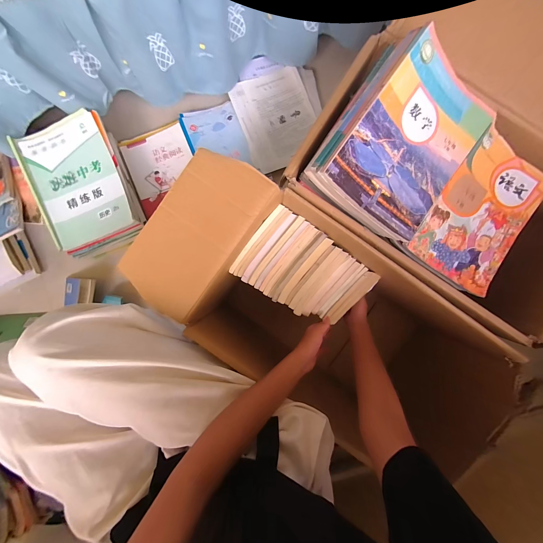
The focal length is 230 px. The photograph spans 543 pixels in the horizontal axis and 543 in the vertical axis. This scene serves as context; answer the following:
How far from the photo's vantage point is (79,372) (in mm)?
304

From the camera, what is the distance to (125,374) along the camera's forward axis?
12.43 inches

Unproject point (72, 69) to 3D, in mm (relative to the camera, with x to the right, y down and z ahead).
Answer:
(-427, -433, 502)

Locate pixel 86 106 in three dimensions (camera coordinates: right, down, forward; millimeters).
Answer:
(-462, -412, 584)

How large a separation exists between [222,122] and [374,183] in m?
0.527

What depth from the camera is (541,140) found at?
0.454m

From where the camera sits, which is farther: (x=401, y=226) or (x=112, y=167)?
(x=112, y=167)

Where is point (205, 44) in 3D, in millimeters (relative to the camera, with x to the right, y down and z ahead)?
(-150, -513, 529)

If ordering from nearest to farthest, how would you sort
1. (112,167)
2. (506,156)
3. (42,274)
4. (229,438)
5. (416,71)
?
(229,438)
(416,71)
(506,156)
(112,167)
(42,274)

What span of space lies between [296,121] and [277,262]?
0.479m

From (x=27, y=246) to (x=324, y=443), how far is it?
931 mm

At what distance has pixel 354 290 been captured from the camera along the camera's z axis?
0.500 m

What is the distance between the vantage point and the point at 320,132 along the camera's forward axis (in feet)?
1.342

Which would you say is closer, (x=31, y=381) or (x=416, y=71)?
(x=31, y=381)

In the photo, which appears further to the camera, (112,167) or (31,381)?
(112,167)

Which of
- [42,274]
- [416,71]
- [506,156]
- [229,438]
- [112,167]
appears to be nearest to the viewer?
[229,438]

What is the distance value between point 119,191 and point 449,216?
72.0 centimetres

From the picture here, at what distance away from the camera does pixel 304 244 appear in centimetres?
47.3

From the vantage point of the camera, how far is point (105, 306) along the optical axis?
36.6 centimetres

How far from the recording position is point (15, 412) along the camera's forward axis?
1.031 feet

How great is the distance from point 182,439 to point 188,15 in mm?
768

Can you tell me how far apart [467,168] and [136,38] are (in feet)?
2.274

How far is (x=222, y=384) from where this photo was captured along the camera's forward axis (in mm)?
365
